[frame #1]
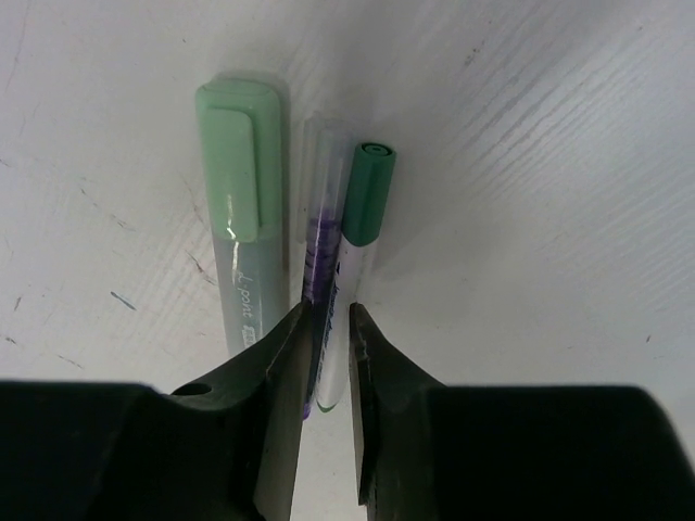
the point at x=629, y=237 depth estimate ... 13.4 centimetres.
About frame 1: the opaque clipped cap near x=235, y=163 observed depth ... 11.9 centimetres.
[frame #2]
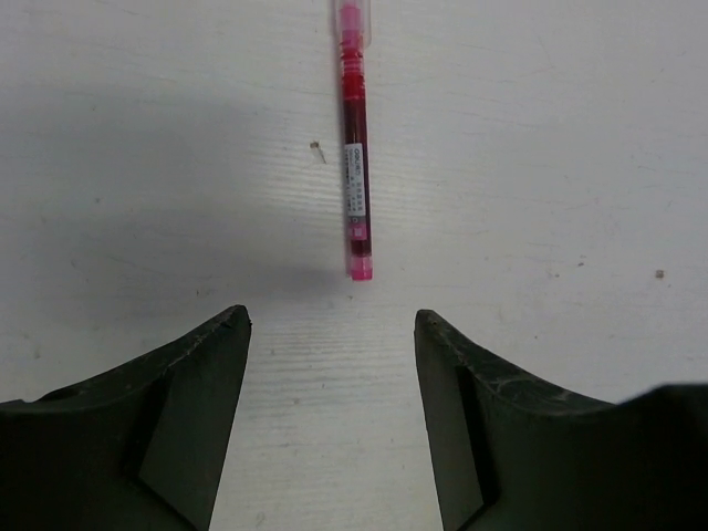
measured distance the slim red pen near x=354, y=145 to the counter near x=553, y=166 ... 10.3 centimetres.
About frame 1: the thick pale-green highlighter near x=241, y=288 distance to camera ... 14.9 centimetres.
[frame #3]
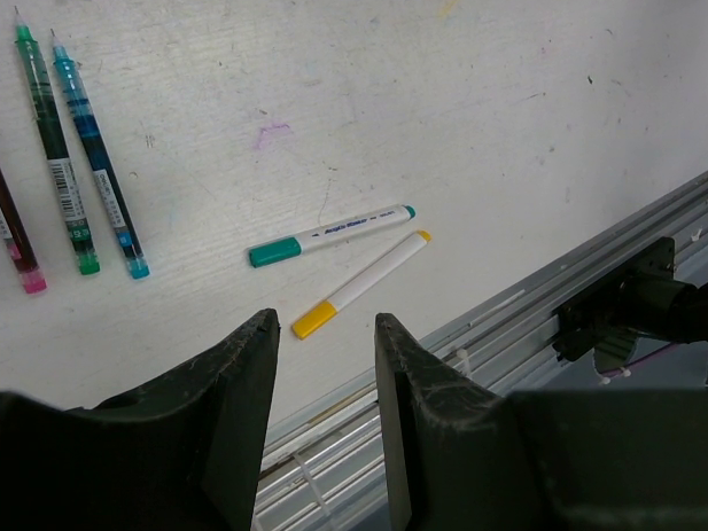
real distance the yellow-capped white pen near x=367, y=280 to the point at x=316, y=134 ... 10.5 centimetres.
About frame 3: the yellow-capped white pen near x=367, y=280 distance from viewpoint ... 32.0 centimetres.
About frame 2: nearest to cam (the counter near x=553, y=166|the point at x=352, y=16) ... The point at x=352, y=16.
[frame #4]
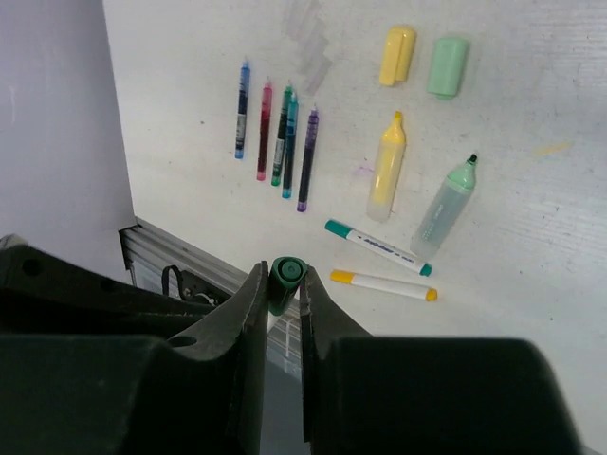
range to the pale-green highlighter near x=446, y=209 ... 31.5 centimetres.
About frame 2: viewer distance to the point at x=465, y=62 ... 19.0 centimetres.
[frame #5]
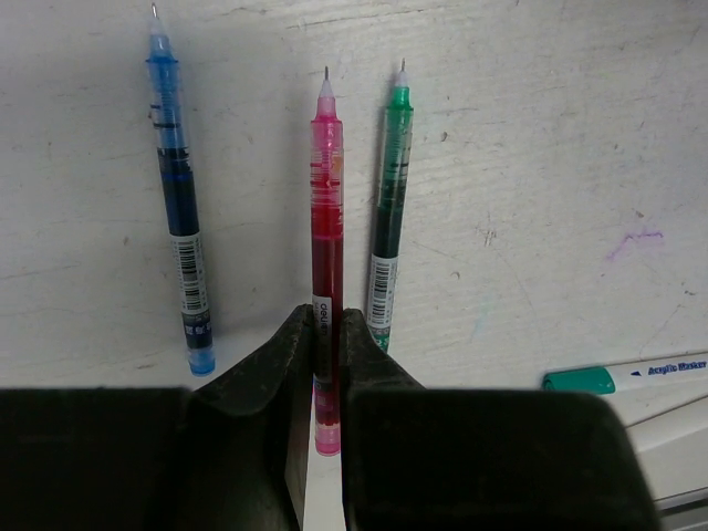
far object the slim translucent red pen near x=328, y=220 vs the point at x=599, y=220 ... The point at x=599, y=220.
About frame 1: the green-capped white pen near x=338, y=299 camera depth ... 15.2 centimetres.
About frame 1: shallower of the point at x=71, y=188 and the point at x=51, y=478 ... The point at x=51, y=478.
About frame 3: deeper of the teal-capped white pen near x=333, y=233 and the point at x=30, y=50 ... The teal-capped white pen near x=333, y=233.
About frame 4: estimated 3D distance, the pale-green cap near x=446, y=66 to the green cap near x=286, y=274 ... 23.4 centimetres.
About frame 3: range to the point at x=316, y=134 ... 28.3 centimetres.
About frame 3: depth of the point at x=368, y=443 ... 37.0 centimetres.
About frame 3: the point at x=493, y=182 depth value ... 37.3 centimetres.
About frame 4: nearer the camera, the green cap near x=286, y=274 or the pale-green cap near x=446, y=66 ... The green cap.
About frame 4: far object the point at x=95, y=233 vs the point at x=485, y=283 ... The point at x=95, y=233.
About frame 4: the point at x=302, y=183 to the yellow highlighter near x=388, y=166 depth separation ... 8.2 centimetres.
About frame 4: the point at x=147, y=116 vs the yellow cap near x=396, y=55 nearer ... The yellow cap near x=396, y=55.
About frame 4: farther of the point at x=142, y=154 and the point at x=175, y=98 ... The point at x=142, y=154.
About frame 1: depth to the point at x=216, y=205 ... 12.9 centimetres.
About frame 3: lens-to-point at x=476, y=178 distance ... 36.3 centimetres.
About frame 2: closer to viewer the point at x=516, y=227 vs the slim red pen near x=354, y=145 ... The slim red pen near x=354, y=145.
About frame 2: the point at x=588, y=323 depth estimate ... 23.6 centimetres.
